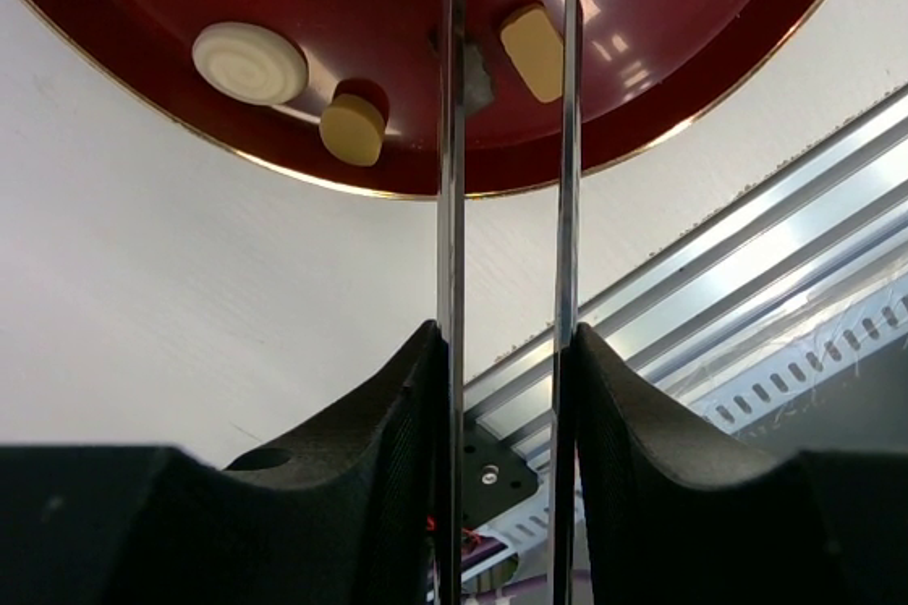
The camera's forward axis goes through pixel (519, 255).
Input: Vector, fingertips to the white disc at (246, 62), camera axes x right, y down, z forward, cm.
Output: (-9.1, -8.5, 7.0)
